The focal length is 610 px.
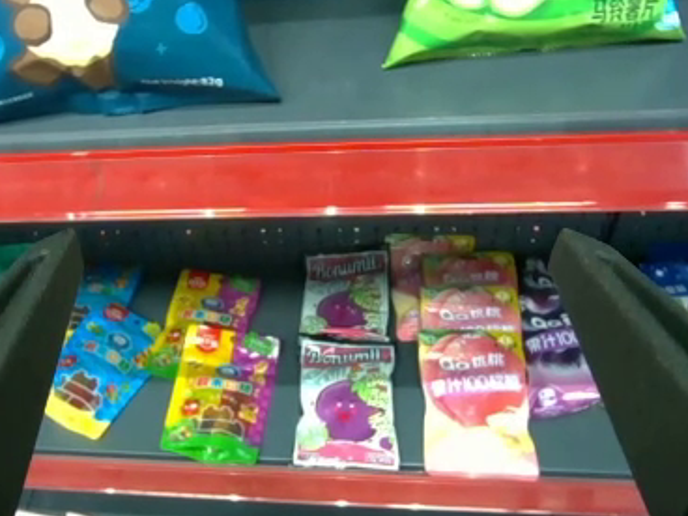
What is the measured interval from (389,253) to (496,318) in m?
0.156

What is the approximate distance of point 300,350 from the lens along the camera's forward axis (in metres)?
0.715

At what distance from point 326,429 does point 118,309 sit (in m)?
0.309

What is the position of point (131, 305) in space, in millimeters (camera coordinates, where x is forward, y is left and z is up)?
(779, 274, -61)

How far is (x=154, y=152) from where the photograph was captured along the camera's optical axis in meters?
0.338

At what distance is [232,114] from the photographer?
0.350 m

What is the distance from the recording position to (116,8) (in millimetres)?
314

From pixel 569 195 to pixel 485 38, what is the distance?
4.22 inches

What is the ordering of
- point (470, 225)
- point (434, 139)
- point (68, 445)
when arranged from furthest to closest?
point (470, 225), point (68, 445), point (434, 139)

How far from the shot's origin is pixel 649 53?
0.382m

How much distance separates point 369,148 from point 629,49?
173 mm

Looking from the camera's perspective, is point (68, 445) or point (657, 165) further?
point (68, 445)

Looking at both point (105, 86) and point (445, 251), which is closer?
point (105, 86)

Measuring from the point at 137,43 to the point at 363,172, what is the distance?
13.8 cm

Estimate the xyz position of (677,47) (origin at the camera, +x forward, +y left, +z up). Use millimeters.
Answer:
(385, -191, 122)

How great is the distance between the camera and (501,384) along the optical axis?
0.678 metres

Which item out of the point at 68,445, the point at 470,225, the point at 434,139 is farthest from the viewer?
the point at 470,225

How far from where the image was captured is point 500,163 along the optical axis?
33.3 centimetres

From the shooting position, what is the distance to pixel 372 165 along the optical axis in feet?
1.094

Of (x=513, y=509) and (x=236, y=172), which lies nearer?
(x=236, y=172)

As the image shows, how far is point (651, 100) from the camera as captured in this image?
0.343m

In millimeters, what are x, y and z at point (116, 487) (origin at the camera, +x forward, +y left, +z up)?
(658, 250, -253)

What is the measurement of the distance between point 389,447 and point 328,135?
402 millimetres
